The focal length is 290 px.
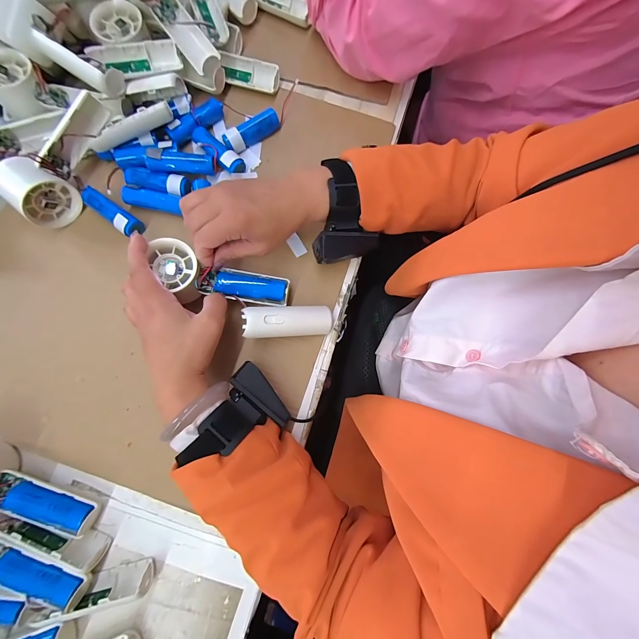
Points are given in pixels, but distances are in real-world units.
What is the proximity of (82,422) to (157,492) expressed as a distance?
0.359 ft

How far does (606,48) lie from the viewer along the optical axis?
26.6 cm

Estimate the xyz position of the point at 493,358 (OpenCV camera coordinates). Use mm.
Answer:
(134, 30, 225)

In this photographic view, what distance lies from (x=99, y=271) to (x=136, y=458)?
21.4 centimetres

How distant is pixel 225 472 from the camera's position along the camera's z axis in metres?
0.231

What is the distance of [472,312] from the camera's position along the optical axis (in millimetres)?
247

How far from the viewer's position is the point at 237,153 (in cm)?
35.8

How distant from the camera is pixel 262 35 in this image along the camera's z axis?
401 millimetres

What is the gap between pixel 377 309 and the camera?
0.422m

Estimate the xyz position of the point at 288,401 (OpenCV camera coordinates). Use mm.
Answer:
(-33, 90, 320)

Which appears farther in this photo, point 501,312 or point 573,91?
point 573,91

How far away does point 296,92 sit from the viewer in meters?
0.381

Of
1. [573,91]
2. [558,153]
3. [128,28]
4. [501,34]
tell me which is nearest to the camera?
[558,153]

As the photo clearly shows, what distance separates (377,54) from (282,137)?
13.8 centimetres

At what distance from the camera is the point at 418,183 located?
0.294 m

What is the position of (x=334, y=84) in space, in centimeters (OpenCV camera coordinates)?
(2.0, -31.1, 38.8)

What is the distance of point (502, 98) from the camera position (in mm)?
348

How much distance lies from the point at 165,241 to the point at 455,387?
0.990ft

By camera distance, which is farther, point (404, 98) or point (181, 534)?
point (404, 98)

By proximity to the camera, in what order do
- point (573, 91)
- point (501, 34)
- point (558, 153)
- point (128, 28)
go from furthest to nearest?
point (128, 28) → point (573, 91) → point (501, 34) → point (558, 153)

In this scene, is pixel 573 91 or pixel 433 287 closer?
pixel 433 287

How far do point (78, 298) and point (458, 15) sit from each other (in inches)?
18.97

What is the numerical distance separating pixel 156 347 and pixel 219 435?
0.314ft
